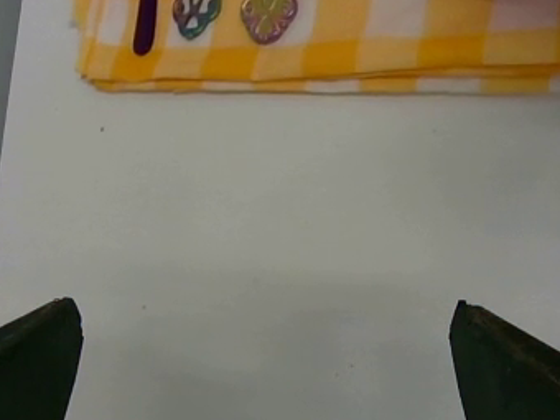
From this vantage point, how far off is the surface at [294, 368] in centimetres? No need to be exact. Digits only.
27
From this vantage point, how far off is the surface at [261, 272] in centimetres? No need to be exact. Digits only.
28
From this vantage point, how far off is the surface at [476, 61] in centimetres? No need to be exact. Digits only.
25
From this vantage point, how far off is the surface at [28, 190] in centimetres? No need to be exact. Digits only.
34
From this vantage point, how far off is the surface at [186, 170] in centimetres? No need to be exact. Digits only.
31
